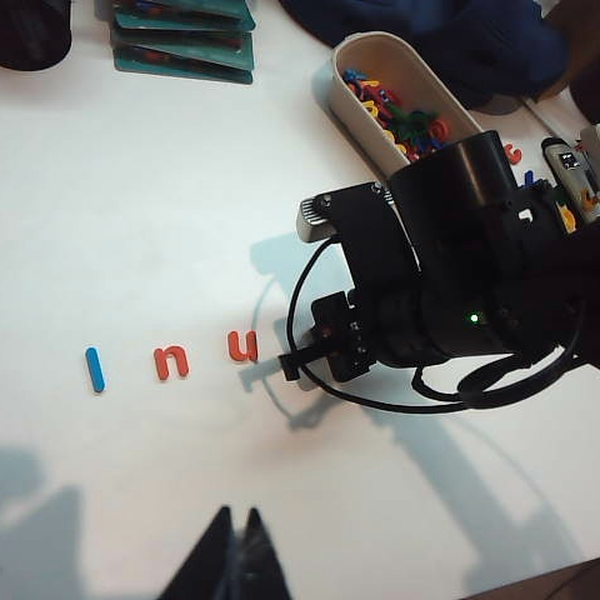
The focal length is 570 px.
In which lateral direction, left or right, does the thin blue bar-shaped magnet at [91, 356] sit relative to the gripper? left
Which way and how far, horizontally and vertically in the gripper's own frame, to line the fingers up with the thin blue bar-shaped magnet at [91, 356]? left 0.135 m and down 0.148 m
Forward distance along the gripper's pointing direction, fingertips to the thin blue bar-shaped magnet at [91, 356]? about 0.264 m
